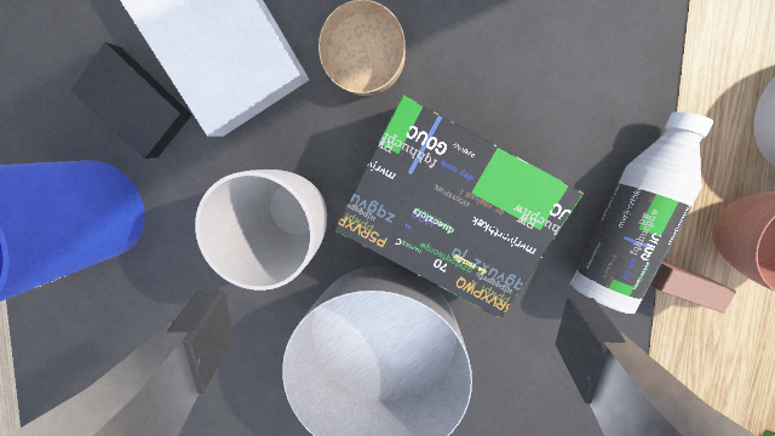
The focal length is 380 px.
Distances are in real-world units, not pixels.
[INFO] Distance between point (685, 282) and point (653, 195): 91 mm
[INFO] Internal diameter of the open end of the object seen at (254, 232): 88 mm
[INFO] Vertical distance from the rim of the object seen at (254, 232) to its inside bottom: 103 mm
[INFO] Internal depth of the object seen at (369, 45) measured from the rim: 28 mm
